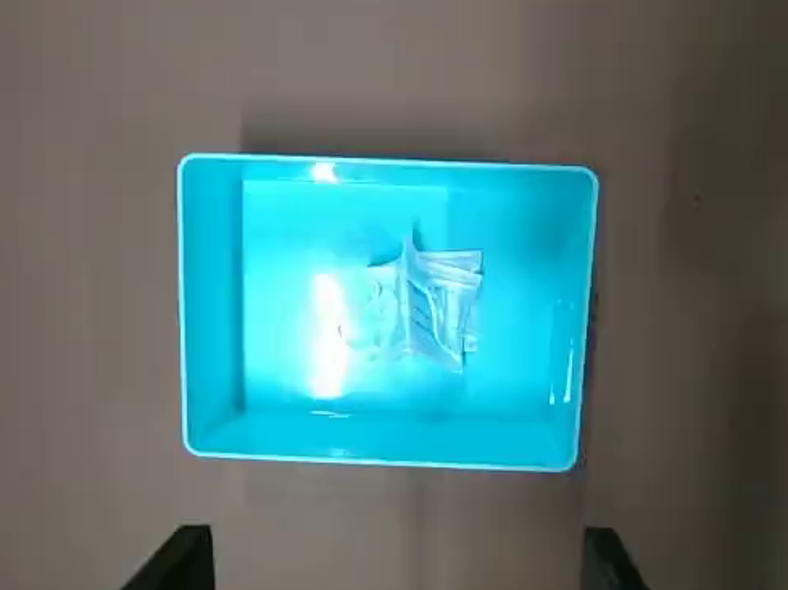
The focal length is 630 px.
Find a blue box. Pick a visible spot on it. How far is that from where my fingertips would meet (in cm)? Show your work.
Where the fingertips would meet: at (401, 537), depth ≈ 15.6 cm
Blue box: at (273, 390), depth ≈ 60.2 cm
Ahead = object depth - fingertip depth = 60.2 - 15.6 = 44.6 cm
Right of the fingertips ≈ -14.7 cm
Down from the fingertips ≈ 0.4 cm
Total distance = sqrt(ahead^2 + right^2 + down^2) = sqrt(44.6^2 + (-14.7)^2 + 0.4^2) = 47.0 cm
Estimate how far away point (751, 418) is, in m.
0.599
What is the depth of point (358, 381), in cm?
59.9
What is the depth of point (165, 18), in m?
0.552
